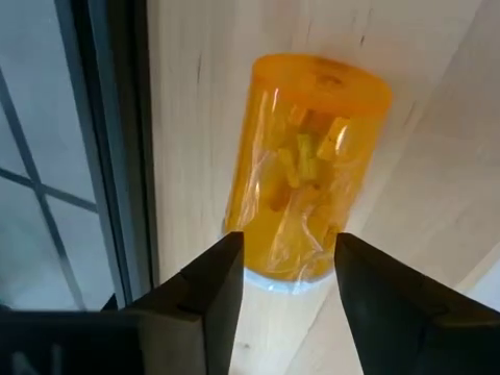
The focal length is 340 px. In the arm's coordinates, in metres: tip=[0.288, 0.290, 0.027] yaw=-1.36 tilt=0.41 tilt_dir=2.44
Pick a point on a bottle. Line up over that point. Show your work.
Bottle: pixel (305, 166)
Where the gripper would land: (297, 237)
Error right in the image ≈ -0.001 m
Error up in the image ≈ 0.025 m
Image right, in the arm's axes = (cos(yaw), sin(yaw)) = (cos(-1.36), sin(-1.36)) = (0.209, -0.978)
Image up, in the arm's axes = (-sin(yaw), cos(yaw)) = (0.978, 0.209)
Move = error right · image right + error up · image up = -0.001 · (0.209, -0.978) + 0.025 · (0.978, 0.209) = (0.024, 0.006) m
New position = tip + move = (0.288, 0.290) + (0.024, 0.006) = (0.312, 0.296) m
Distance to move = √(0.024² + 0.006²) = 0.025 m
Lined up before moving (within 0.02 m)? 0.025 ≥ 0.02, so no
